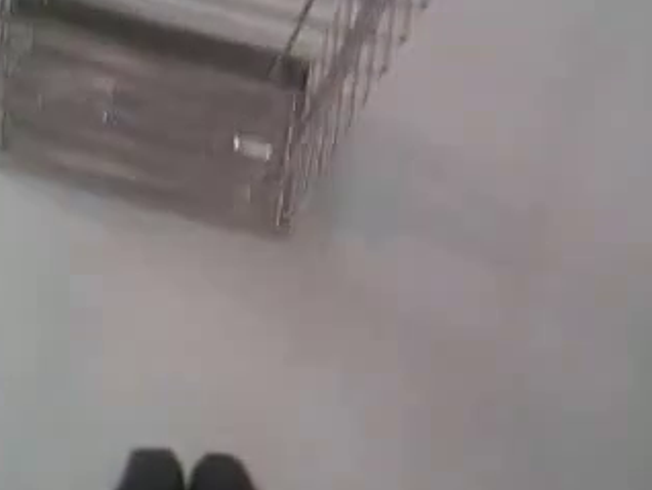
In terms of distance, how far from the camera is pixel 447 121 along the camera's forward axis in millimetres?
581

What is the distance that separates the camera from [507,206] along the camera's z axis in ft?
1.843

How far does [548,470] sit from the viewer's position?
19.05 inches

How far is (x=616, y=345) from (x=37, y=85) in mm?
319

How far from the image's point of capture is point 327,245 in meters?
0.507

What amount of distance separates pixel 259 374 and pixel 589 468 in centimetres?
16.4

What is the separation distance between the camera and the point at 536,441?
19.27 inches

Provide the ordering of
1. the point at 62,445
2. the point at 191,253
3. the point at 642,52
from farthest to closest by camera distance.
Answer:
the point at 642,52 → the point at 191,253 → the point at 62,445

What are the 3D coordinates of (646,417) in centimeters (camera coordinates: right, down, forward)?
(15.6, 8.5, 52.0)

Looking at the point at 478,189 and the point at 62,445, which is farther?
the point at 478,189

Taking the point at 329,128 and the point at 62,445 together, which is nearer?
the point at 62,445

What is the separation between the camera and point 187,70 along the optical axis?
53.1 centimetres

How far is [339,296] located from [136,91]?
0.147 metres

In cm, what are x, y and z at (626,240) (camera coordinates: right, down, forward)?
(16.1, -0.1, 57.6)

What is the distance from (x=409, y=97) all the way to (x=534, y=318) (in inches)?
5.67

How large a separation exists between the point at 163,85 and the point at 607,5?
1.020ft

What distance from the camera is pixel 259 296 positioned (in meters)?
0.477

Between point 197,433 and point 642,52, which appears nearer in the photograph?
point 197,433

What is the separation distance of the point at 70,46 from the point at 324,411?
227 millimetres

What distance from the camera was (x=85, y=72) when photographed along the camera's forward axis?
50.6 cm

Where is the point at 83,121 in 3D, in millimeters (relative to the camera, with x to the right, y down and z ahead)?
(-119, -61, 490)

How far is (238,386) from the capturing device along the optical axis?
44.8 cm

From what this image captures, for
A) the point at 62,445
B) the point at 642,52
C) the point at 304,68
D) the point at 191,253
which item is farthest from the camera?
the point at 642,52
